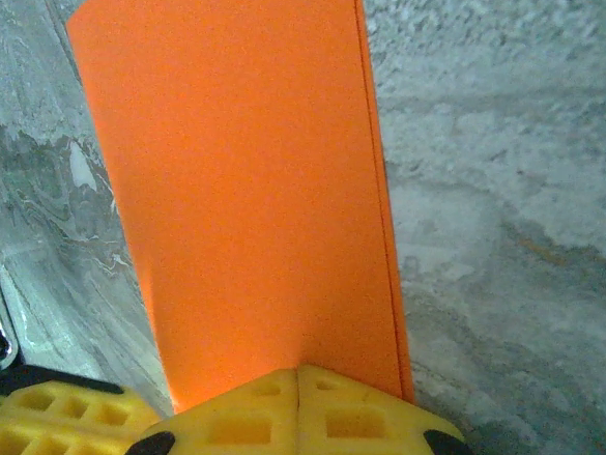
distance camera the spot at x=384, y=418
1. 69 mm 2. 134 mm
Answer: 1.
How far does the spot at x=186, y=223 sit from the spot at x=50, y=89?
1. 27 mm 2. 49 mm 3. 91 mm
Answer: 3.
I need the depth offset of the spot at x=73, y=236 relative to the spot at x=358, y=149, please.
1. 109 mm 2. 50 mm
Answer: 1.
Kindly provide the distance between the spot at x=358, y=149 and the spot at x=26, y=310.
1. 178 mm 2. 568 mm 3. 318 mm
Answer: 3.
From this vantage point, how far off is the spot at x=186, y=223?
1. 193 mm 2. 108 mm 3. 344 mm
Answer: 2.
